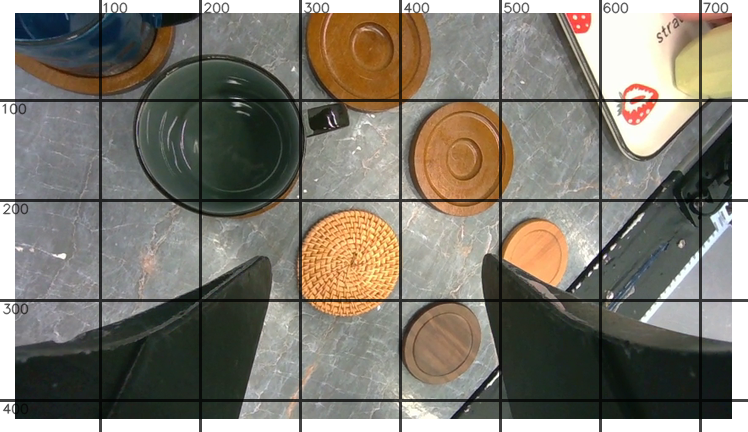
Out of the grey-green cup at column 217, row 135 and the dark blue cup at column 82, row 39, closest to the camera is the dark blue cup.
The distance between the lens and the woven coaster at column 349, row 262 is 332 millimetres.
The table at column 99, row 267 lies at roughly 276 millimetres from the camera.
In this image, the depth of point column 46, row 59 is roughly 202 millimetres.
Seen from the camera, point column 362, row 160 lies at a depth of 329 millimetres.
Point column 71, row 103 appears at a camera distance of 257 millimetres.
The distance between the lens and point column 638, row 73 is 413 millimetres.
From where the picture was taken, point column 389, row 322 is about 361 millimetres away.
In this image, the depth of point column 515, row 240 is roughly 387 millimetres.
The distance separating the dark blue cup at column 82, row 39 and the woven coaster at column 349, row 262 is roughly 233 millimetres.
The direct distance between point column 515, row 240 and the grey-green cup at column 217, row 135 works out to 303 millimetres.
